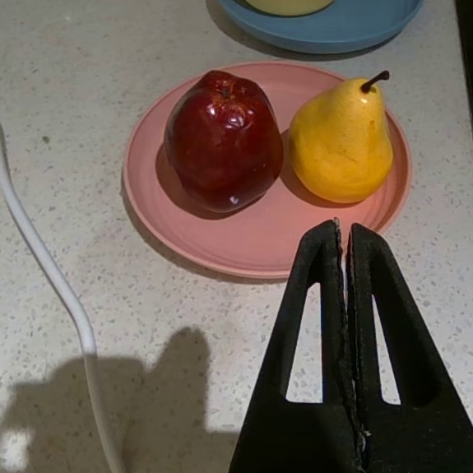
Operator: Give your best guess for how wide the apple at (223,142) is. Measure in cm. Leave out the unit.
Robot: 6.9
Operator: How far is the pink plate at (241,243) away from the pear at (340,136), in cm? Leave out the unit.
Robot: 9.0
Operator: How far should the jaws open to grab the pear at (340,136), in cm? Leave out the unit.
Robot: 6.2
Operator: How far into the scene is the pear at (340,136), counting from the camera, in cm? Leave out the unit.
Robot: 32.1
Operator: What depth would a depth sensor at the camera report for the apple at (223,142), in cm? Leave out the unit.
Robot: 30.8
